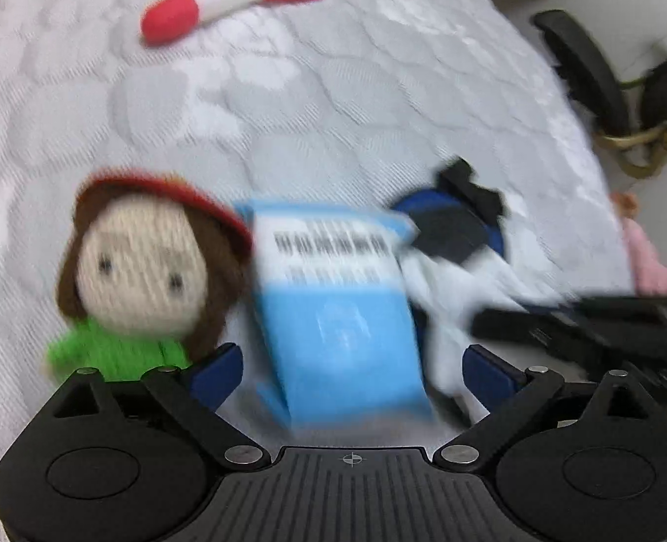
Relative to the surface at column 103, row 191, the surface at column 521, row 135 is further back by 0.205 m.
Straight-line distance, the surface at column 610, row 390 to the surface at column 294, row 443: 0.134 m.
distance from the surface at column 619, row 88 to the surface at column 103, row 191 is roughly 1.243 m
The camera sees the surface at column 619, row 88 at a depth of 0.753 m.
